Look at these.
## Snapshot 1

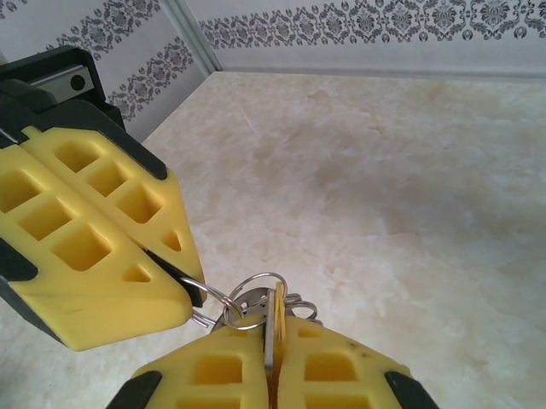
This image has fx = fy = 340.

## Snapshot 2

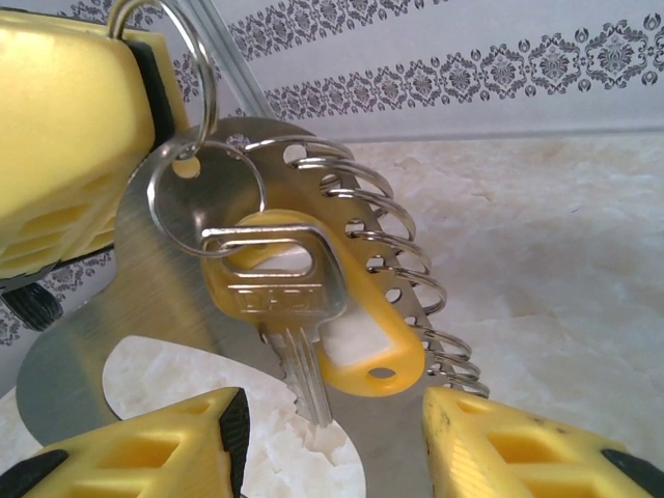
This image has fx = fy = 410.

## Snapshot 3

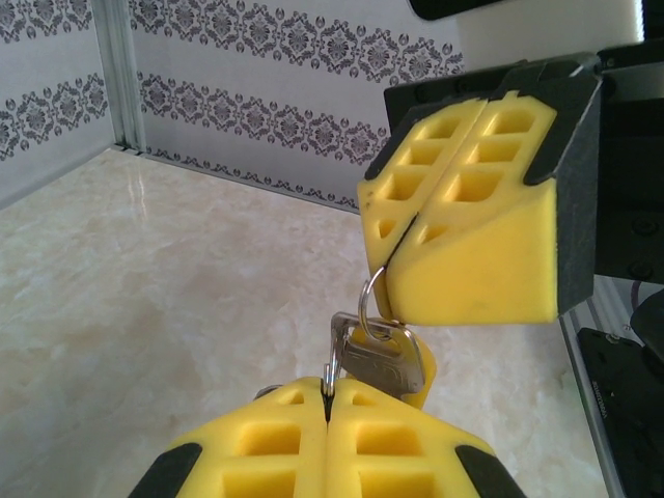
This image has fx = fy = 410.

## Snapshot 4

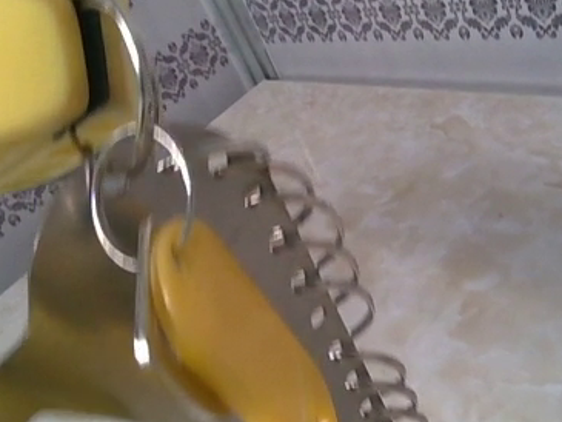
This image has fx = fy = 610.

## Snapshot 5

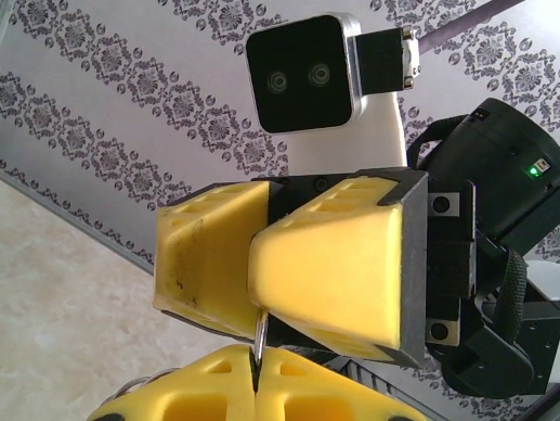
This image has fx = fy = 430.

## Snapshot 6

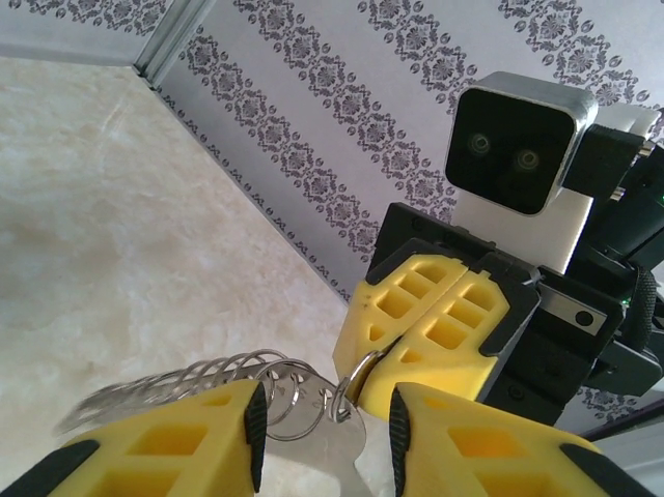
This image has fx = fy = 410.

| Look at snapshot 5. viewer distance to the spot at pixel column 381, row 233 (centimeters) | 10 |
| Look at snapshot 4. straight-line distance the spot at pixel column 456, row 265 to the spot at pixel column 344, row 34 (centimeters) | 41 |
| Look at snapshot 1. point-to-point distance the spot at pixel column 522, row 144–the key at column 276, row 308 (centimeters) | 40 |
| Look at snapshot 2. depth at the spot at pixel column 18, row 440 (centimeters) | 50 |
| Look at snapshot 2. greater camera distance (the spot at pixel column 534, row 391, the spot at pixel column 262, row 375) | spot at pixel column 262, row 375 |
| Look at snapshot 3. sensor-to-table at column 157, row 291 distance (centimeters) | 44 |
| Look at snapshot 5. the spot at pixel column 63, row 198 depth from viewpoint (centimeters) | 66 |
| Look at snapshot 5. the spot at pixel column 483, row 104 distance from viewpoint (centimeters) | 22 |
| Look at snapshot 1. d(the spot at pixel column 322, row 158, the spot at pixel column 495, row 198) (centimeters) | 22 |
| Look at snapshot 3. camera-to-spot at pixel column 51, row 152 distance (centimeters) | 60 |
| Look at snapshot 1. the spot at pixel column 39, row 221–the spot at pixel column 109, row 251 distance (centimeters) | 2 |
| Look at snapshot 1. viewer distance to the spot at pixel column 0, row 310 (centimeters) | 57 |
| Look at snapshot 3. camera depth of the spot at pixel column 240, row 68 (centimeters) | 63 |
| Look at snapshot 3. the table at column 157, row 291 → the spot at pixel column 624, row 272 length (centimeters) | 42 |
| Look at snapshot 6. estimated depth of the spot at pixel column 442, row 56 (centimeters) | 59 |
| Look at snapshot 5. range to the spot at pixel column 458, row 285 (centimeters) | 15 |
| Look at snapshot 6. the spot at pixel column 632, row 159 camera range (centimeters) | 13 |
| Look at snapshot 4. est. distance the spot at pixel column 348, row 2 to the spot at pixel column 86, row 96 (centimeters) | 67 |
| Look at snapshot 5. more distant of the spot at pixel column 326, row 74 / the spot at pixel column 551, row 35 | spot at pixel column 551, row 35 |
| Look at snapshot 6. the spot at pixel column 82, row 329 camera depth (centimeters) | 33 |
